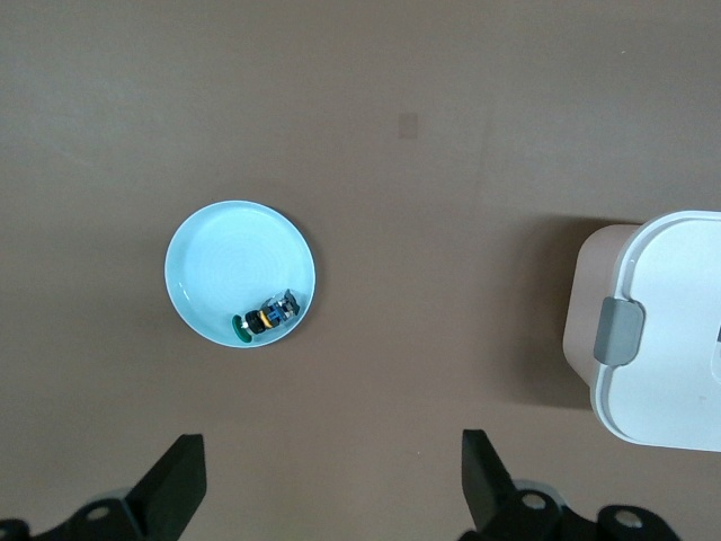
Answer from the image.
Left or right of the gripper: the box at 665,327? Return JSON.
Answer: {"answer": "right"}
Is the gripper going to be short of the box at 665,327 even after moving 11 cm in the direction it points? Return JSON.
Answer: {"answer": true}
